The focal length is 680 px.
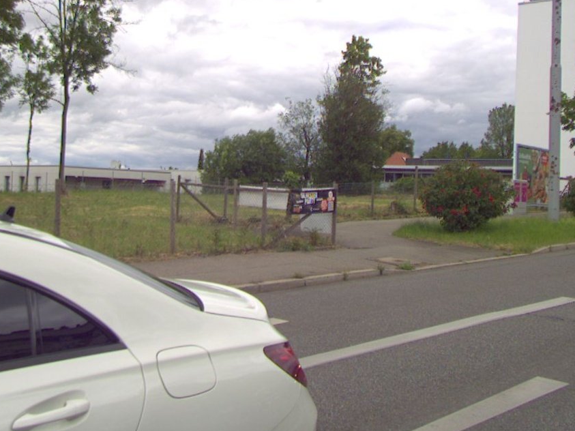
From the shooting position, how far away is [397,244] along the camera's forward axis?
16464 millimetres

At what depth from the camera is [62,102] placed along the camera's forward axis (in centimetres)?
3166

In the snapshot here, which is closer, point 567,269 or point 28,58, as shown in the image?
point 567,269

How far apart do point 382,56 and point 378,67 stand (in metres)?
1.16

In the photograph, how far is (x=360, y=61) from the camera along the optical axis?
221 feet

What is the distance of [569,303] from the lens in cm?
918

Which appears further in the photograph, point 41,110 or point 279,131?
point 279,131

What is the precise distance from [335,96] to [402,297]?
5159 cm

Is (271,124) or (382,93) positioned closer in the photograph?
(271,124)

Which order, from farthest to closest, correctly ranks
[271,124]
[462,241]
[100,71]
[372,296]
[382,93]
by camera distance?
[382,93] → [271,124] → [100,71] → [462,241] → [372,296]

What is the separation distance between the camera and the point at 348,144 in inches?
2361

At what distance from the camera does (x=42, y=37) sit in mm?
38579

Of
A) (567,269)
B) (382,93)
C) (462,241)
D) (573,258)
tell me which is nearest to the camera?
(567,269)

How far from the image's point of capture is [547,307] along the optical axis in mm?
8916

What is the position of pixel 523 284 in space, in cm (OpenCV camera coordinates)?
(355, 100, 1096)

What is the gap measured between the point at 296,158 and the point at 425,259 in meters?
46.8

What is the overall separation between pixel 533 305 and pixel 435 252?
5.96 m

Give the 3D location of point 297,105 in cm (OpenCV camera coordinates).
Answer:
(76, -943, 6021)

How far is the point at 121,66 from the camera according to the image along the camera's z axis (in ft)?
108

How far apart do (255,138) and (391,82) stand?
58.2 ft

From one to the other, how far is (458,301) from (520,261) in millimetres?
5593

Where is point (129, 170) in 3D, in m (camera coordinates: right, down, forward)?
(-15.00, -4.16, 63.07)

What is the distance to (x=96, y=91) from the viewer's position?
31579 millimetres
